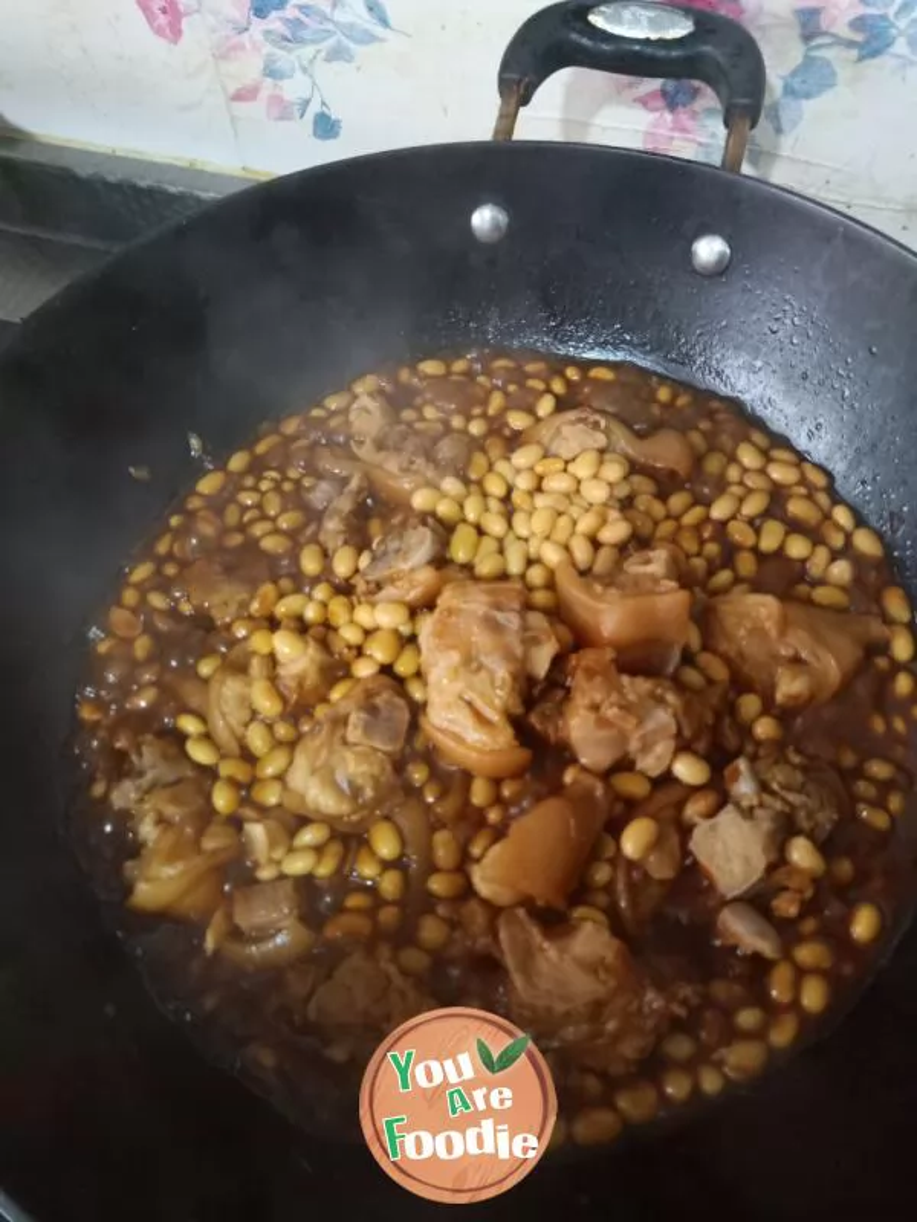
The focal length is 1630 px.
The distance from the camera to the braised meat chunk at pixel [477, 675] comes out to 52.0 cm.
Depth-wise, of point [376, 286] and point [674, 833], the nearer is point [674, 833].
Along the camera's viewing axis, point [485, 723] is 51.9 cm out.
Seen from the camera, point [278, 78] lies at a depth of 64.9 cm.
